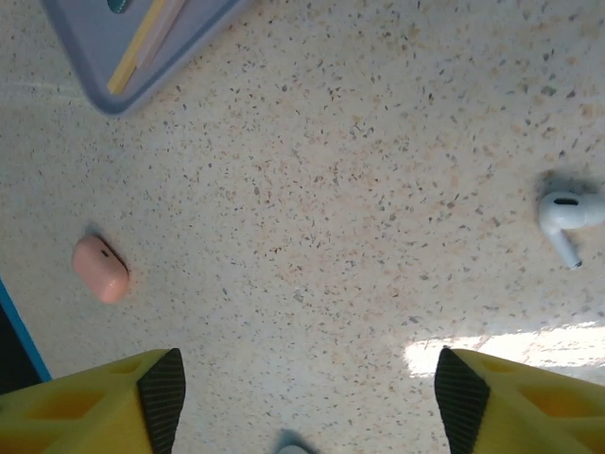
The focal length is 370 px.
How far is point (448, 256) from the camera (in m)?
0.182
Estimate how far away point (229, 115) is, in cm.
22.2
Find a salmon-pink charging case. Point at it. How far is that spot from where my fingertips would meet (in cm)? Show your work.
Where the fingertips would meet: at (309, 368), depth ~ 9.3 cm
Salmon-pink charging case: at (97, 265), depth ~ 31.7 cm
Ahead = object depth - fingertip depth = 31.7 - 9.3 = 22.4 cm
Right of the fingertips ~ -17.9 cm
Down from the fingertips ~ -0.5 cm
Straight-line distance = sqrt(ahead**2 + right**2 + down**2) = sqrt(22.4**2 + (-17.9)**2 + (-0.5)**2) = 28.7 cm
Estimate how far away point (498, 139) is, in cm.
15.6
